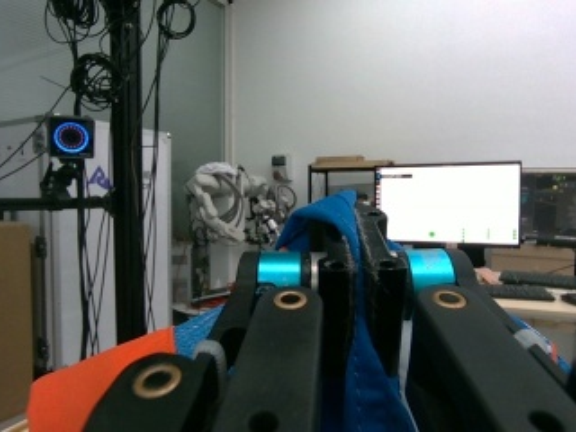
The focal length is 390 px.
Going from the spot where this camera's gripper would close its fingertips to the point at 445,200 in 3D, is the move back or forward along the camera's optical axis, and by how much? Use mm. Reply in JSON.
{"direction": "forward", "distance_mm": 1586}

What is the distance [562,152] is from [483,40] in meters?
0.997

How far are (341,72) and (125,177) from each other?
2.522 m

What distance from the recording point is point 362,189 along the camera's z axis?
3415 mm

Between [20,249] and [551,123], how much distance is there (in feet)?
10.604

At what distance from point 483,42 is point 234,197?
223.2 centimetres

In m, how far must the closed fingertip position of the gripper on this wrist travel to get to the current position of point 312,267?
0.026

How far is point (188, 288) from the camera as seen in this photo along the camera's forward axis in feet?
10.379

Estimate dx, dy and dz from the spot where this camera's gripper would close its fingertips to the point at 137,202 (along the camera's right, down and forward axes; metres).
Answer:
(-0.568, -0.056, 1.358)

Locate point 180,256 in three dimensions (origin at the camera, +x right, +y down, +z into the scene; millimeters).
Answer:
(-851, 323, 3160)

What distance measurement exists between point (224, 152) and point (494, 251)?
2.671 metres

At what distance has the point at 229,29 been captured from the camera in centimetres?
401.0

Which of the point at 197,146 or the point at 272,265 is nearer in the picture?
the point at 272,265

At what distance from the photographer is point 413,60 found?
3110mm

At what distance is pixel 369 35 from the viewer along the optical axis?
3.280 metres

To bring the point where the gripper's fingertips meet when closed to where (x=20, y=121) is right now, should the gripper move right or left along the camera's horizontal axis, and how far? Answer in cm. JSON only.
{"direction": "left", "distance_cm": 137.4}

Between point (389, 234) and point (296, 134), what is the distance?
211.6 centimetres

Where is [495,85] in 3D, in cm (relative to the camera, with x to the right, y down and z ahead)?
(152.7, -95.9, 279.5)

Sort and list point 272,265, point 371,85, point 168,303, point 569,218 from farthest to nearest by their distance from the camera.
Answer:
point 371,85
point 168,303
point 569,218
point 272,265

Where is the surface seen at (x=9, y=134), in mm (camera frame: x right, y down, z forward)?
(-1477, -436, 2126)

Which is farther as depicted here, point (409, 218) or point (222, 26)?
point (222, 26)

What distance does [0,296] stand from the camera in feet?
5.781

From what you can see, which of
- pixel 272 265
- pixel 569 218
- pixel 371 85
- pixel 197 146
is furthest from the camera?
pixel 197 146

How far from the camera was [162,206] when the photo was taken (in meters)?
2.439

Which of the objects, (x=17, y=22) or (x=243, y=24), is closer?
(x=17, y=22)

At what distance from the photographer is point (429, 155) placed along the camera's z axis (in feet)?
10.121

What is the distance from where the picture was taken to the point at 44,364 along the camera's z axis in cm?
194.4
